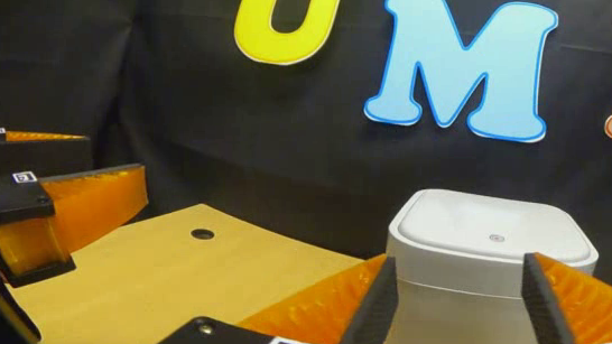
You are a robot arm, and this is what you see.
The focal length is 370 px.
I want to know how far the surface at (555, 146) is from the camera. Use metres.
0.535 metres
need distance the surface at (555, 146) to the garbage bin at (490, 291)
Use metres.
0.454 metres
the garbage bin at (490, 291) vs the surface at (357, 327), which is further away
The garbage bin at (490, 291)
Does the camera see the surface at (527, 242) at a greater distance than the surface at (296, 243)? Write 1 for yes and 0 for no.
0
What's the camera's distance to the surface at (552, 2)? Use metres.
0.468 metres
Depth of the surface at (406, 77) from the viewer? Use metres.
0.627 metres
